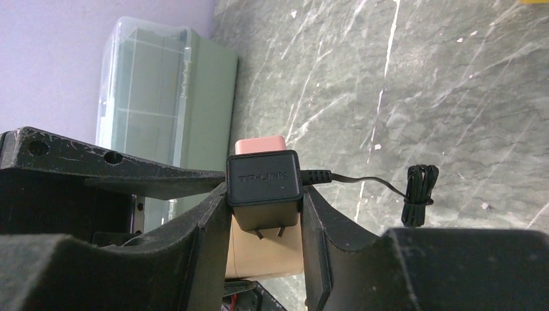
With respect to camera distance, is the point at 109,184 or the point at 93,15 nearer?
the point at 109,184

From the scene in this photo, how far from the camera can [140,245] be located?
0.068m

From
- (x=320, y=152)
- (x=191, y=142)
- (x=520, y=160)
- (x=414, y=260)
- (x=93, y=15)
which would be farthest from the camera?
(x=93, y=15)

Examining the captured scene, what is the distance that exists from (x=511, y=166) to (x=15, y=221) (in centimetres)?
31.3

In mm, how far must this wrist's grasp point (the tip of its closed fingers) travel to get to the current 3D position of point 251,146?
65

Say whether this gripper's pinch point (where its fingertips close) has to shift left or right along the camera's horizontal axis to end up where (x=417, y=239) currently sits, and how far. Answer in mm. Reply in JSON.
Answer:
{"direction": "right", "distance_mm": 22}

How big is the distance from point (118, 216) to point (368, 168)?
0.797ft

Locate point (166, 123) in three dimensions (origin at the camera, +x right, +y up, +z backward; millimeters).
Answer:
(-193, 52, -476)

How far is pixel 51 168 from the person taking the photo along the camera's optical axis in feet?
0.447

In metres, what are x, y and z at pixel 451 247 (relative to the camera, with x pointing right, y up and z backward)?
(0.020, -0.011, -0.033)

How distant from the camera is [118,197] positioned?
190mm

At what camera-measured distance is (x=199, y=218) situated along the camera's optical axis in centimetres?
9.5

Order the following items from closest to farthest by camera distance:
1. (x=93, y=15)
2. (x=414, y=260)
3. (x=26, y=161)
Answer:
(x=414, y=260) < (x=26, y=161) < (x=93, y=15)

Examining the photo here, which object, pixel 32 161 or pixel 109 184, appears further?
pixel 109 184

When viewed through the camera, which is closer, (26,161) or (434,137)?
(26,161)

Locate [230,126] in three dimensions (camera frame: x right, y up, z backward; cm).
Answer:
(-9.9, 5.6, -56.8)

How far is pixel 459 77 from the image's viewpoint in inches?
9.64

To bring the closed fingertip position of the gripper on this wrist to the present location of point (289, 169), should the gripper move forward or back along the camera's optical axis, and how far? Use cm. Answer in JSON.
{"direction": "back", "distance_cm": 1.9}

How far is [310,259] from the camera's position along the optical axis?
0.102 m

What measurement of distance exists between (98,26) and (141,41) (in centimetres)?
21.3

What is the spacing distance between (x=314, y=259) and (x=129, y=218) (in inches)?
6.21

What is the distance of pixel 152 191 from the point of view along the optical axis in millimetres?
183

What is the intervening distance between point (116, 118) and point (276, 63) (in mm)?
269

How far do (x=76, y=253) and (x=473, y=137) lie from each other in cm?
27.4

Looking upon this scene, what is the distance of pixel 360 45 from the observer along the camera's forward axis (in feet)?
1.083

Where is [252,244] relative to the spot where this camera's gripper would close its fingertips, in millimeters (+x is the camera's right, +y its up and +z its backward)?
(-10, -33, -13)

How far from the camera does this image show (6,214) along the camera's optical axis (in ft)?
0.420
